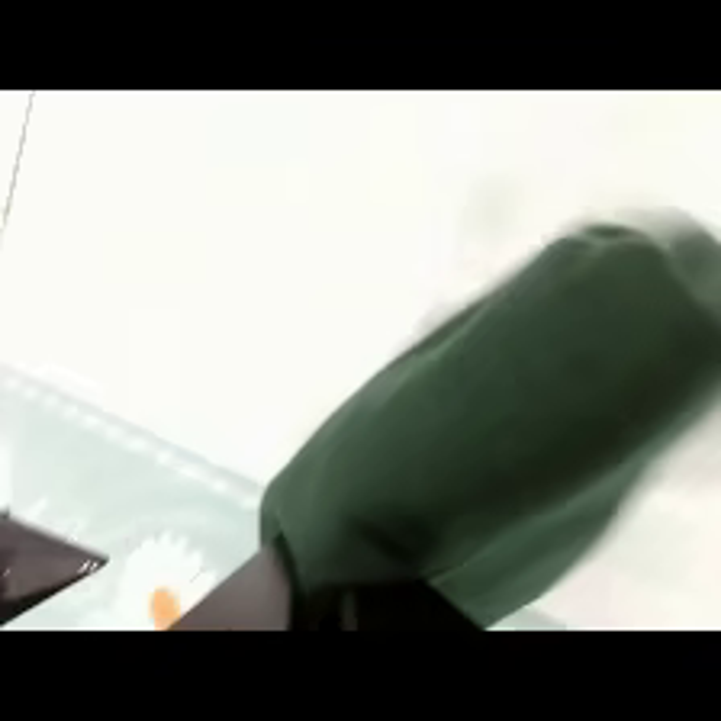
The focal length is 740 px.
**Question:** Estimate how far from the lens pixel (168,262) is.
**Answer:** Approximately 61.8 cm

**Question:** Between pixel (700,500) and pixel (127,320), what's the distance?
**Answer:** Approximately 46.9 cm

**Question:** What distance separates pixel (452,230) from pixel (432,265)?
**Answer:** Approximately 2.5 cm

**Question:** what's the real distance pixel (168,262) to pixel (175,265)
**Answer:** Approximately 0.8 cm

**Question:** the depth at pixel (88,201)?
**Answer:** Approximately 68.9 cm

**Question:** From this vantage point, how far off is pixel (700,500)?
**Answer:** Approximately 37.5 cm

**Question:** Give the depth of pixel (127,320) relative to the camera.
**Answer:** Approximately 65.1 cm

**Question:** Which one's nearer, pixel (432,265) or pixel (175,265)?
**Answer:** Pixel (432,265)

